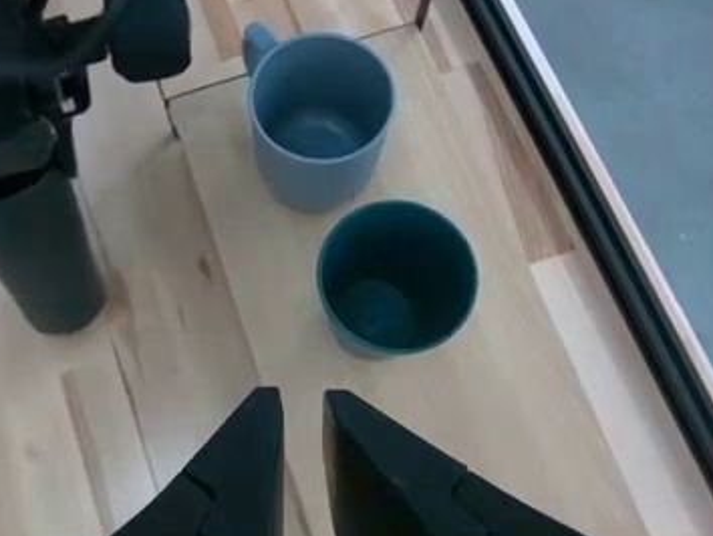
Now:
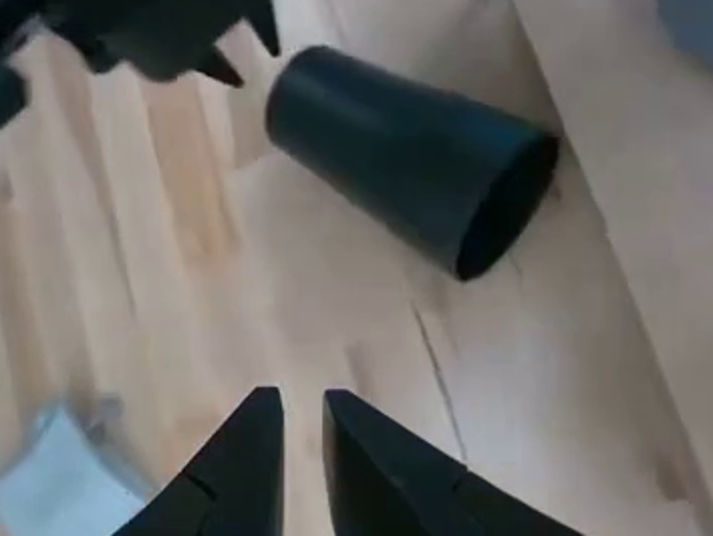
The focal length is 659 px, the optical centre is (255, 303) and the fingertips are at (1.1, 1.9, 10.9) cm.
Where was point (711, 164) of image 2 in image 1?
[284, 258]
